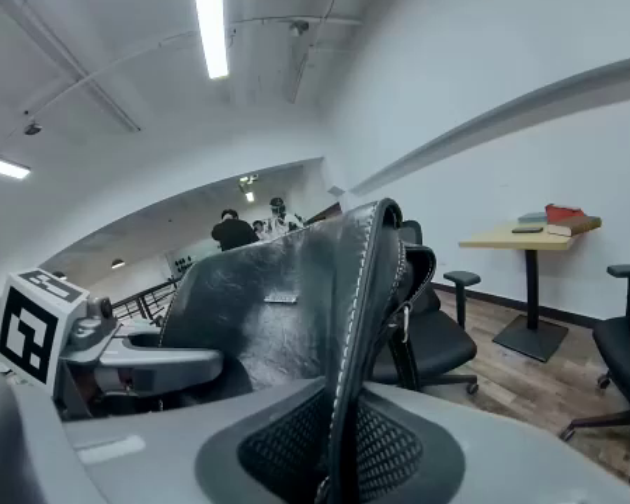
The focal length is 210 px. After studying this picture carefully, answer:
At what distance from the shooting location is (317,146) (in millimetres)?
3096

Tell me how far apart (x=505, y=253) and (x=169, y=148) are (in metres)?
3.92

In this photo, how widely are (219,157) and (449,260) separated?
3.07 m

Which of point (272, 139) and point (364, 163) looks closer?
point (364, 163)

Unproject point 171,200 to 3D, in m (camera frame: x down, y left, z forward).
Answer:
(-0.742, 1.956, 2.667)

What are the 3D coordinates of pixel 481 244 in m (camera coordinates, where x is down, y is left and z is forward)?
(-0.058, -0.840, 0.891)

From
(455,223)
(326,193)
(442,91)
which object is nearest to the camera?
(442,91)

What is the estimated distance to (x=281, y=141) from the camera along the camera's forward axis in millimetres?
2964

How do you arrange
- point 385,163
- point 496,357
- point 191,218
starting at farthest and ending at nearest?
point 191,218 > point 385,163 > point 496,357

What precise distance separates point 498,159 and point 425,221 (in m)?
0.94

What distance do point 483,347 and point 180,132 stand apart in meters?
4.04

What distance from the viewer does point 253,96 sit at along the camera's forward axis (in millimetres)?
2765

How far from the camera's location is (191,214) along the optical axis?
551.2 centimetres

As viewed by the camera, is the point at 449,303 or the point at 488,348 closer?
the point at 488,348

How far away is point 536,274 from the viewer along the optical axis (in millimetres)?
821

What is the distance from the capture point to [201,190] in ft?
9.22

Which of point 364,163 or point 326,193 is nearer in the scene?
point 364,163

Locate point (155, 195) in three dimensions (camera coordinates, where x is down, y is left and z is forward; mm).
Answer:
(-784, 2120, 2508)

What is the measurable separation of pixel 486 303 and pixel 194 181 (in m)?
3.58

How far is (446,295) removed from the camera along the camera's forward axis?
1883 mm

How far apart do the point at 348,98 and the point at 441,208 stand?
1730mm

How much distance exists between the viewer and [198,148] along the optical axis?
2.66 m

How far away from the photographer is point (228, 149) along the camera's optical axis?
277.2cm
